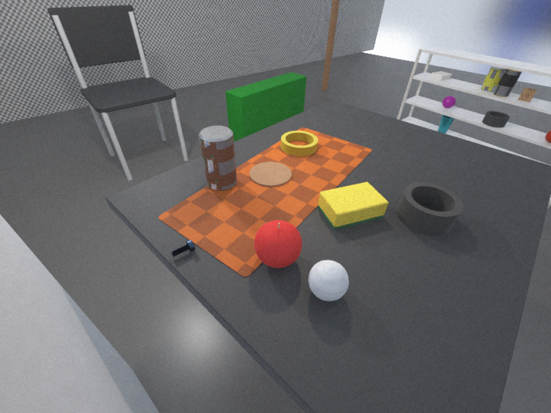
From where the picture was taken, the bolt located at (184, 248) is about 45.1 centimetres away.
Of point (78, 367) and the sponge located at (352, 205), the camera is farther from the sponge located at (352, 205).
The distance from the camera to the can located at (218, 157) is 53.2 centimetres.
Of point (299, 264) and point (209, 112), the one in front from the camera's view is point (299, 264).
The distance separating the can located at (218, 157) and the sponge located at (352, 205) is roughly 26.9 centimetres.
